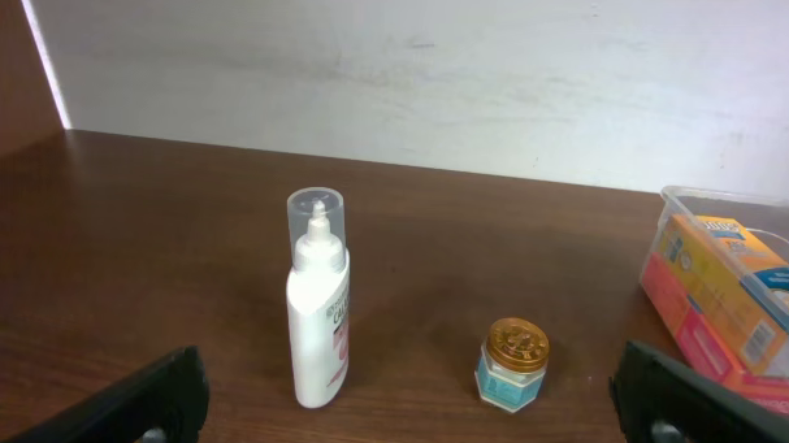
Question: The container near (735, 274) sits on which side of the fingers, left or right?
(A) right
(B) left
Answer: A

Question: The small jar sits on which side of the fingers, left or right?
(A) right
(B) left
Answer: A

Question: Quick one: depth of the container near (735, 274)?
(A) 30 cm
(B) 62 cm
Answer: A

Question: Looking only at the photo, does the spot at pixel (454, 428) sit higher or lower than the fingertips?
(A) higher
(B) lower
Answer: B

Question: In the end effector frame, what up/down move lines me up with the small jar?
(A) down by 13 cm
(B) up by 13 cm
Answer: A

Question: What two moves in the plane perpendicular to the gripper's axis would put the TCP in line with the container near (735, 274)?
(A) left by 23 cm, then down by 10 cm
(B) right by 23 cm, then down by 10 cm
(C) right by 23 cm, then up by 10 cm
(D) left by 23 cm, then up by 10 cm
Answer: B

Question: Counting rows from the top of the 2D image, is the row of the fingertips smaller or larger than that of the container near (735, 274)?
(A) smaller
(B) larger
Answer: B

